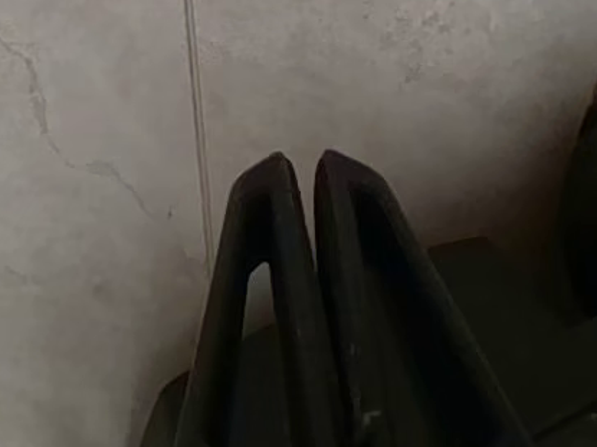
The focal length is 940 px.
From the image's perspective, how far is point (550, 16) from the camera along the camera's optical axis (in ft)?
1.283

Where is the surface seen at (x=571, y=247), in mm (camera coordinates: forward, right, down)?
(421, 118, 11)

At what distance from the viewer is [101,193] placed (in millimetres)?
406

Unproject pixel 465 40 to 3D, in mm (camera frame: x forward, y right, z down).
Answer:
(391, 67, -75)

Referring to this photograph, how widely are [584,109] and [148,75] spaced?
0.192 m

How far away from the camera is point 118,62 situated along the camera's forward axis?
369mm

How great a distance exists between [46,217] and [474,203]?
19.6cm

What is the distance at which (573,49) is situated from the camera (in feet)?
1.320

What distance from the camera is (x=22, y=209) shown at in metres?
0.405

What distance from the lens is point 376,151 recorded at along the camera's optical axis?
41.4 centimetres

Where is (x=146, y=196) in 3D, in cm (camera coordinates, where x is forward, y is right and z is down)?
(41.0, -6.9, -1.2)

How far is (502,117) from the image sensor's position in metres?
0.416

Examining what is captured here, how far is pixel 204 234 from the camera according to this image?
428mm

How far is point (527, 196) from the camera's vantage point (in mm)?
444
